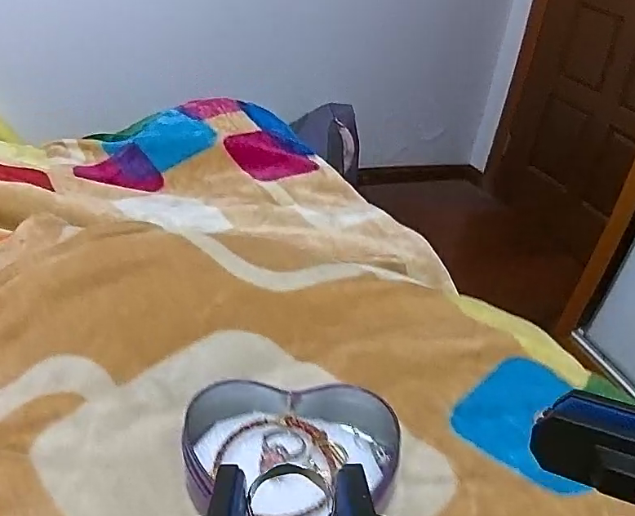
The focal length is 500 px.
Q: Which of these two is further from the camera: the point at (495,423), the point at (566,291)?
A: point at (566,291)
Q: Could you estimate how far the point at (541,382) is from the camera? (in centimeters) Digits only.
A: 30.5
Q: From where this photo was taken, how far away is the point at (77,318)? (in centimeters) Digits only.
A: 27.1
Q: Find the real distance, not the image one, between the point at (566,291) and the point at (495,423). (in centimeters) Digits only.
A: 157.5
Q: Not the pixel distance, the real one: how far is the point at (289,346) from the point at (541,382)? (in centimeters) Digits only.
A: 16.9
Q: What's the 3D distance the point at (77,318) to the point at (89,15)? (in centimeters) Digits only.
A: 120.4
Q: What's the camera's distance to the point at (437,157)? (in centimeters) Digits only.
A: 215.3
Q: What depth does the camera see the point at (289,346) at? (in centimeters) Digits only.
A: 30.2
